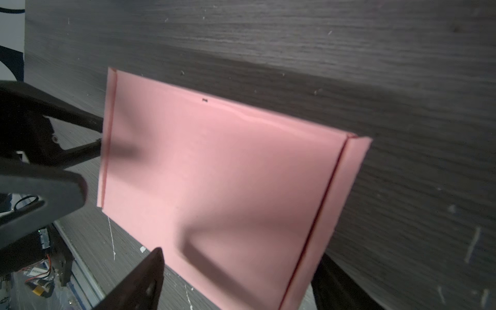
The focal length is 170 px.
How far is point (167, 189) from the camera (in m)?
0.102
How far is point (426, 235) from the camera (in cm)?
8.5
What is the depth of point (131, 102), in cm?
11.2
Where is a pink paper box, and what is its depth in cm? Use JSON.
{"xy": [226, 182], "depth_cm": 8.5}
